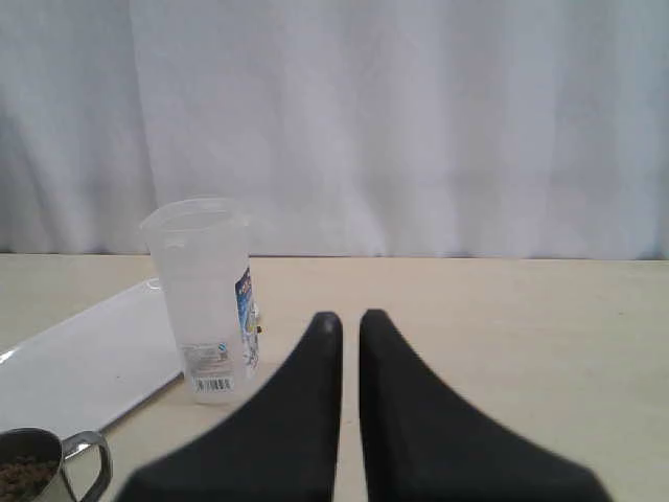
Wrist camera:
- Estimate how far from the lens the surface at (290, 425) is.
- 7.0 centimeters
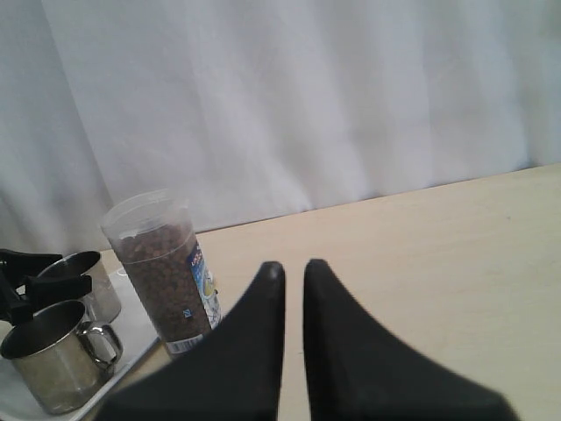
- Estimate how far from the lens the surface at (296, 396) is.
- 37.7 centimeters
